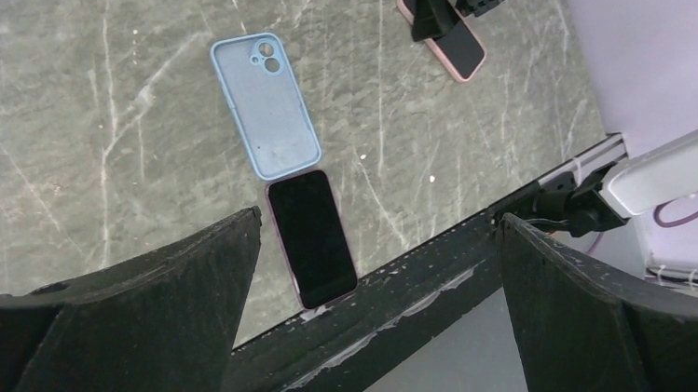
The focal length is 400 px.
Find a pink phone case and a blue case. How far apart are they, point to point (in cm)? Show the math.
Pink phone case: at (402, 6), depth ~ 53.8 cm
Blue case: at (262, 91), depth ~ 43.1 cm
Gap in the image plane ~ 20.4 cm
Depth gap = 53.8 - 43.1 = 10.7 cm
Total distance = sqrt(gap in the image plane**2 + depth gap**2) = sqrt(20.4**2 + 10.7**2) = 23.0 cm
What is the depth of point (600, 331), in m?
0.074
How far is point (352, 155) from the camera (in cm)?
48.6
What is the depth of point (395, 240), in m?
0.508
